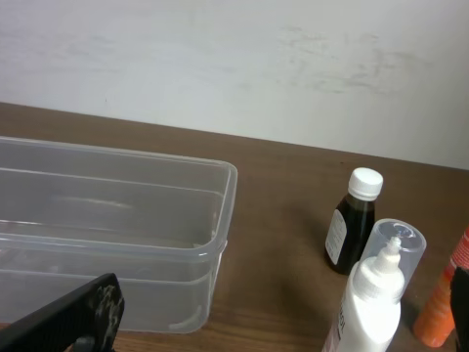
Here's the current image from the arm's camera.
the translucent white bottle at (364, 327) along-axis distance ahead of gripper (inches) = 2.0
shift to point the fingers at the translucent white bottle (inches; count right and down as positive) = [2.0, 3.0]
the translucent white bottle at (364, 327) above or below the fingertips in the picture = below
